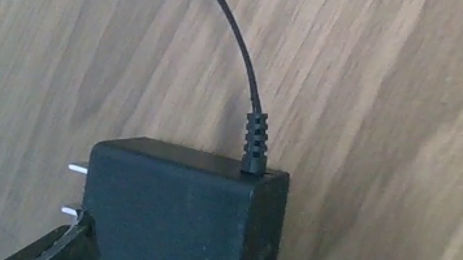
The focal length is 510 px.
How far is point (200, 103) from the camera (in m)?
0.15
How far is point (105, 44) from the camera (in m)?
0.17
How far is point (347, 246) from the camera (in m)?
0.14
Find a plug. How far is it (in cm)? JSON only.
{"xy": [187, 225], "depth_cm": 12.2}
